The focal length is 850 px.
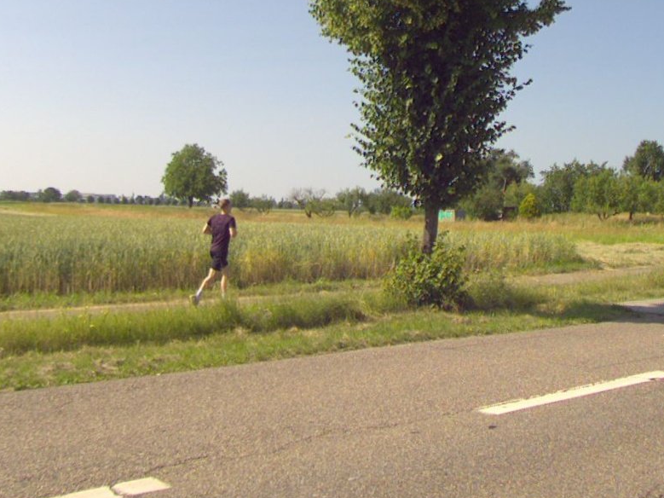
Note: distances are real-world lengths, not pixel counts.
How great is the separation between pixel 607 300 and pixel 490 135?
4535 millimetres

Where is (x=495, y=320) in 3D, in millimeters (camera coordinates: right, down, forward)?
(2544, 1066, 13327)

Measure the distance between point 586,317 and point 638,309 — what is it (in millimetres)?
2354

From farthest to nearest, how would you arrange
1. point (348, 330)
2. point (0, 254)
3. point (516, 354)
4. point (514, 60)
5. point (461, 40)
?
point (0, 254)
point (514, 60)
point (461, 40)
point (348, 330)
point (516, 354)

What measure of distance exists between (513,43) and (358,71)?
291 cm

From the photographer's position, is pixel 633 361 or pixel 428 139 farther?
pixel 428 139

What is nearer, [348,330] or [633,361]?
[633,361]

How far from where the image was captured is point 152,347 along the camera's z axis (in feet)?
35.4

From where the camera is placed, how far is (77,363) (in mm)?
8784

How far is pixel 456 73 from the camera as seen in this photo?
1342 cm

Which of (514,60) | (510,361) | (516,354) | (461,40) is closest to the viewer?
(510,361)

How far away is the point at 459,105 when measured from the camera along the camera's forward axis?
45.5 ft

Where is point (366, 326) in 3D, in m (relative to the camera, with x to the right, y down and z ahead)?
(0.51, 1.11, 12.79)

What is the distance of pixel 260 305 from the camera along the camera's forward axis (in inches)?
512

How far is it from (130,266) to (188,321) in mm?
5807

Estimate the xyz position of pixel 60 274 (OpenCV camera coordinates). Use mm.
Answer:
(-5275, 468, 16380)

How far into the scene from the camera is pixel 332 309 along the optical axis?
13519mm

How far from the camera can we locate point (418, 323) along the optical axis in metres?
12.3

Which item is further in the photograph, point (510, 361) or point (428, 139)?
point (428, 139)

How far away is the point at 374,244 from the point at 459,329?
9740 millimetres

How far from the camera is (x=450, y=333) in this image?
11.8 metres

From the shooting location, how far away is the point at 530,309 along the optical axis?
15.5 meters

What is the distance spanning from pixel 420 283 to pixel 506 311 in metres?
1.53
